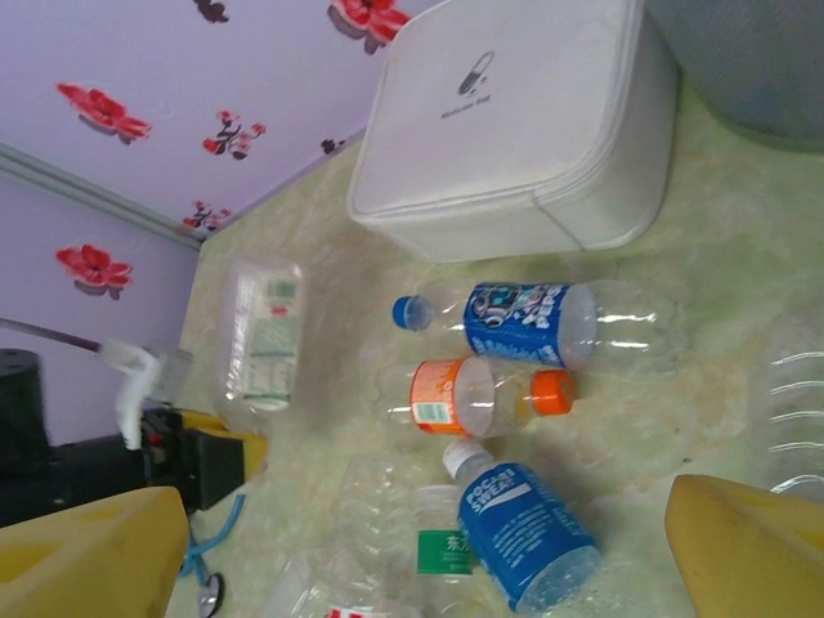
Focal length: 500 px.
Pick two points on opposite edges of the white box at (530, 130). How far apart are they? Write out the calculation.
Physical span ≈ 26.3 cm
Opposite edges: (367, 130), (671, 130)
Span in the image = 671 − 367 = 304 px
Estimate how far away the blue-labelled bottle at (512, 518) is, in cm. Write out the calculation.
Physical span ≈ 6.1 cm
Opposite edges: (470, 546), (553, 492)
Span in the image = √((553 − 470)² + (546 − 492)²) = 99 px
Distance from the camera = focal length × physical span ÷ span in the image = 500 × 6.1 ÷ 99 = 30.8 cm
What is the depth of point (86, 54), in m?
0.614
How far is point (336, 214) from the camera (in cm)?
64.7
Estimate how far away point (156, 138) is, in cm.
74.2
